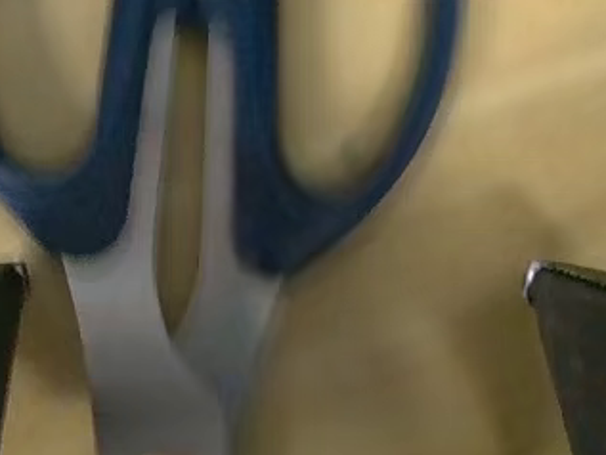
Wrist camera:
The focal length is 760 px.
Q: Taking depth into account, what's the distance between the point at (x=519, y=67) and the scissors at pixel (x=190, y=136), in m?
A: 0.052
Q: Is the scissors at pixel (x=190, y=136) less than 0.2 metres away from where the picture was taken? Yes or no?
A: Yes.
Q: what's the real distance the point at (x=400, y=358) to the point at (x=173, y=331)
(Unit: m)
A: 0.032
